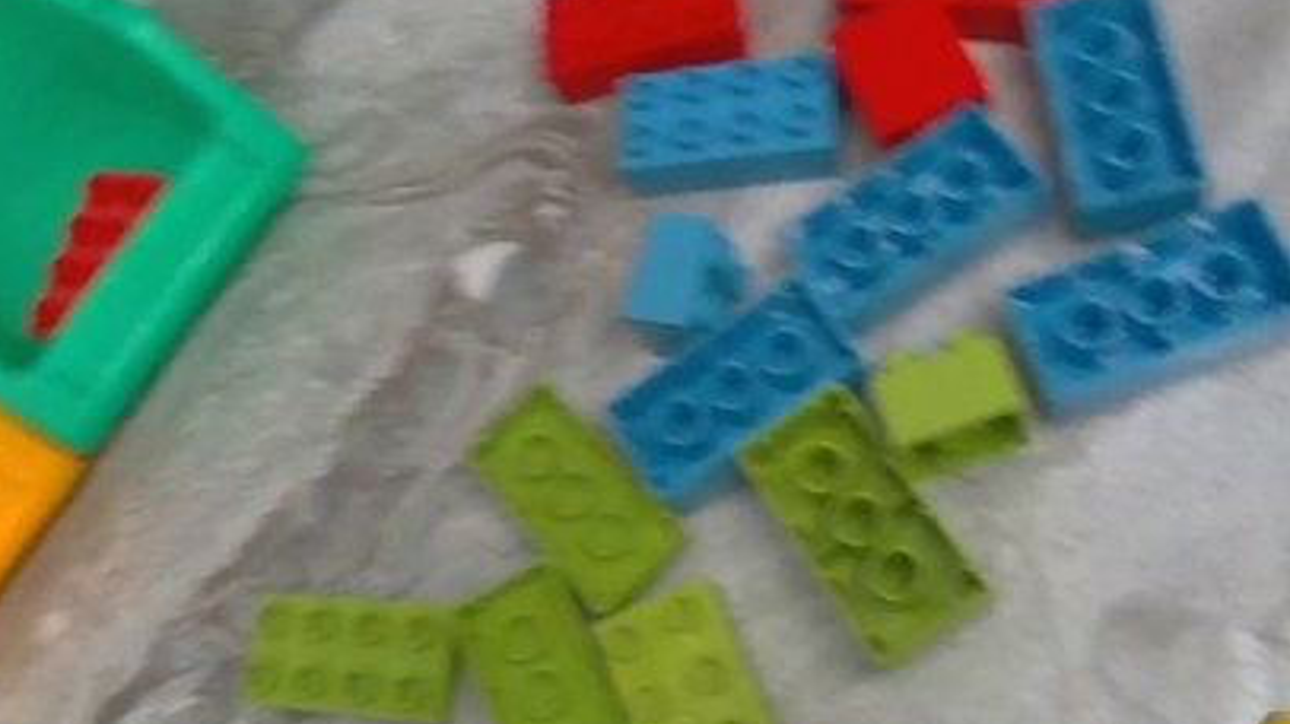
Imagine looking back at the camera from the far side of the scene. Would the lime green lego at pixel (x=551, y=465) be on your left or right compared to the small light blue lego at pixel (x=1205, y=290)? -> right
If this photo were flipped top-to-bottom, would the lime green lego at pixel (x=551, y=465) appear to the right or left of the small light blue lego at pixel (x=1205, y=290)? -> left
